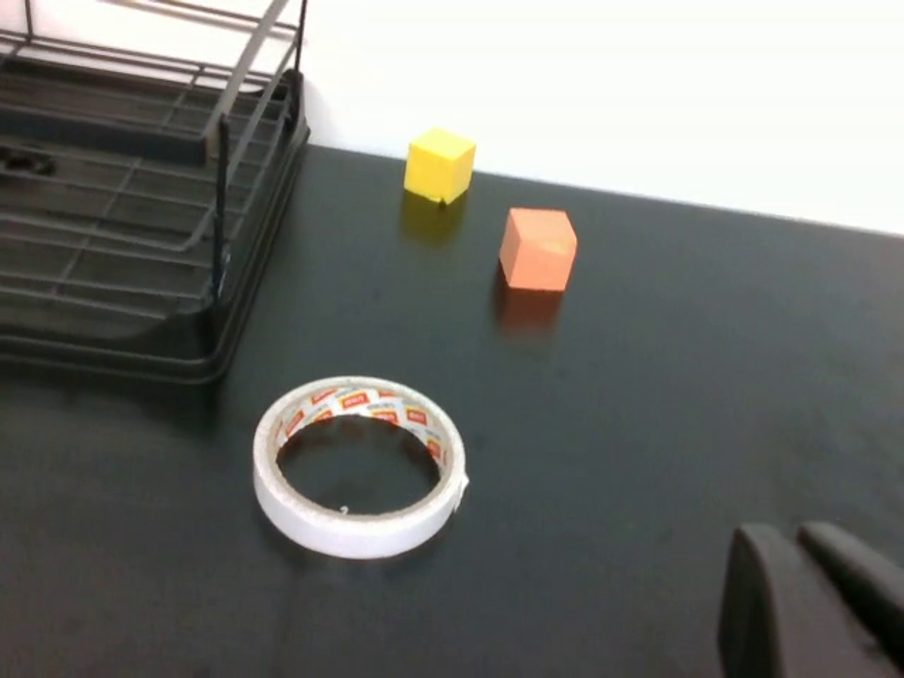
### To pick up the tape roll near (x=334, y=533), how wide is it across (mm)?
92

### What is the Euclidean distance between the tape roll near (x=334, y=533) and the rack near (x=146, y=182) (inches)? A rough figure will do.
11

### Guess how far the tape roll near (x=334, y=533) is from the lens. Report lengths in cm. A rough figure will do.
35

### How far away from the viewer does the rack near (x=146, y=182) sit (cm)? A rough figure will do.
52

